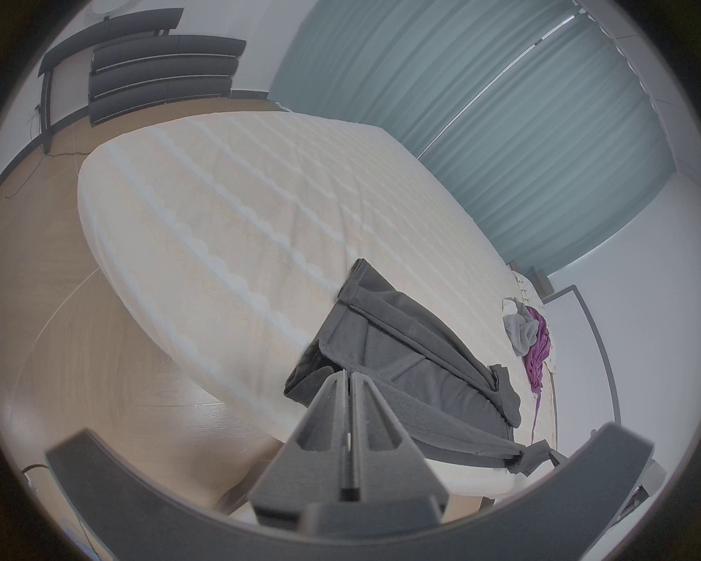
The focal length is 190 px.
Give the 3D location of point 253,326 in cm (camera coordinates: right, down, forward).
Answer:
(-9.1, 4.3, 16.5)

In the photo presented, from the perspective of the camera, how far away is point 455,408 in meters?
0.248

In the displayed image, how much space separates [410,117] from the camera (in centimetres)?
117.2

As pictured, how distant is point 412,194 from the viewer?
60.3 cm

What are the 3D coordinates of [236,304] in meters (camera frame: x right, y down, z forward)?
(-0.108, 0.023, 0.164)

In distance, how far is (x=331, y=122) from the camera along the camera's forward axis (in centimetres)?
60.0

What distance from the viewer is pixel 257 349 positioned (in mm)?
158

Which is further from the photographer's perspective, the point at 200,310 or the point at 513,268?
the point at 513,268

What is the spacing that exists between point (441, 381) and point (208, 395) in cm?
30.2

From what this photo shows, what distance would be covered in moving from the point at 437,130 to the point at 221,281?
173.7cm

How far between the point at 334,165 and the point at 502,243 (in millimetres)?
1816

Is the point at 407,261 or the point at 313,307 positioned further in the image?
the point at 407,261

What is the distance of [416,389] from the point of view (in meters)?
0.227

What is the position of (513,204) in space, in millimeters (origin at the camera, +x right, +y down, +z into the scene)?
(1372, -643, 1215)

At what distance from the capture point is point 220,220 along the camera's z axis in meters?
0.189

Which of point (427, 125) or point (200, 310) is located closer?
point (200, 310)

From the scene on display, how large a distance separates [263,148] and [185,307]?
1.041ft

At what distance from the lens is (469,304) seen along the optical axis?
1.473 feet

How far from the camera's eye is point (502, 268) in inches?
41.93

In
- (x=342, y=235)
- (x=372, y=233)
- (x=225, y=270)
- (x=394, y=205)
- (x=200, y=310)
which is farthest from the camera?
(x=394, y=205)

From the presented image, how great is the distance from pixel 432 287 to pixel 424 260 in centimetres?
7.0

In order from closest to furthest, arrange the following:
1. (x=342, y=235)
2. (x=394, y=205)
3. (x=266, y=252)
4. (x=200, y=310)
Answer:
(x=200, y=310) → (x=266, y=252) → (x=342, y=235) → (x=394, y=205)

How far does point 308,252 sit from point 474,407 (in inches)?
15.71
